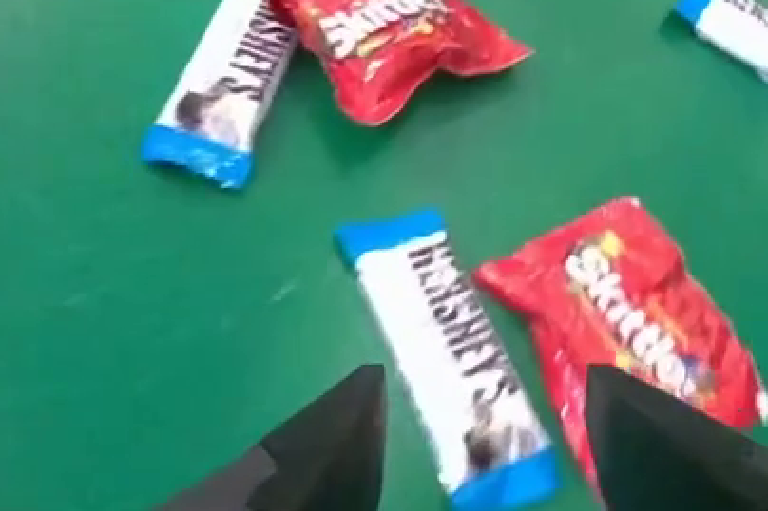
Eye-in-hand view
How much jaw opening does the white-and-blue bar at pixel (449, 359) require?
My estimate is 3.3 cm.

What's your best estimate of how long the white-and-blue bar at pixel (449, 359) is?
close to 9.3 cm

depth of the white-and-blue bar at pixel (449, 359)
Somewhere near 18.1 cm.

